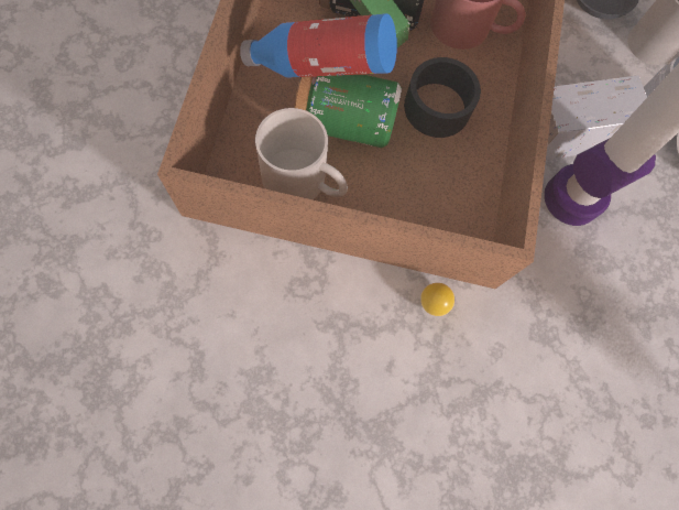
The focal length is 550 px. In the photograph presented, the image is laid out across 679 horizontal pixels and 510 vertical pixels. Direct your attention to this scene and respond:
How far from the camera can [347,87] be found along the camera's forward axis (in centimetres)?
65.9

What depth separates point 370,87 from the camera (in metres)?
0.661

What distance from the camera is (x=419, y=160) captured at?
729 mm

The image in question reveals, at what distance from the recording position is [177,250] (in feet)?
2.218

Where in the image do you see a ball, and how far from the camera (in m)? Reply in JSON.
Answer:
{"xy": [437, 299], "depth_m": 0.637}

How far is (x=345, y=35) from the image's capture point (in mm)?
585

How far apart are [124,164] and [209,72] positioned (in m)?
0.173

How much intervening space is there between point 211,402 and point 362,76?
42.3 centimetres

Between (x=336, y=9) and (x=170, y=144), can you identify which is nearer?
(x=170, y=144)

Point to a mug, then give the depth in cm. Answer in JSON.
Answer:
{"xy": [295, 150], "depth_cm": 71.7}

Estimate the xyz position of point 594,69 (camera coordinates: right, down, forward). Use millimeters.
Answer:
(366, -265, 791)

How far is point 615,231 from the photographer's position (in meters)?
0.719

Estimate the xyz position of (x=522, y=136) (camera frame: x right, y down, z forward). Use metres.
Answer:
(0.225, -0.147, 0.681)

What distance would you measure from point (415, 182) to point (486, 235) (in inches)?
4.47

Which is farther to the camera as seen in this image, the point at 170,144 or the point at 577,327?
the point at 577,327

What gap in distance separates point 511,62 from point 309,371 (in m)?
0.514

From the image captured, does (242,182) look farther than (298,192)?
Yes

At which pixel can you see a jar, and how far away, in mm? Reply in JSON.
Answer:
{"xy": [351, 106], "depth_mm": 658}

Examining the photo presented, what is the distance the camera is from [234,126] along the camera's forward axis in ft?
2.385

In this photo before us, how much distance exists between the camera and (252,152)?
2.353 ft
